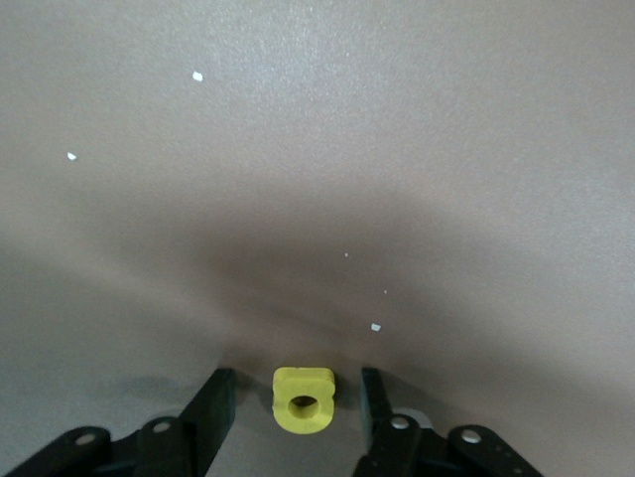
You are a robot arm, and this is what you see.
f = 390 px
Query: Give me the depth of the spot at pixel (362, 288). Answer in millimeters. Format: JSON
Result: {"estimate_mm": 144}
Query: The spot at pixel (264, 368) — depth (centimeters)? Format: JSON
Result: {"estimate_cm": 15.1}
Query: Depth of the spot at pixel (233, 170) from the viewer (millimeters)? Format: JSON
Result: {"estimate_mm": 132}
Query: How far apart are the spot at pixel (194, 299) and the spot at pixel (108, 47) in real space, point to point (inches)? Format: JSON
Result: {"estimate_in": 3.5}
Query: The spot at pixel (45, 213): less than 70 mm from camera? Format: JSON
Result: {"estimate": false}
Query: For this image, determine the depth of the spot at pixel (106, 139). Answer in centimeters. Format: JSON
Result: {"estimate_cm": 12.8}
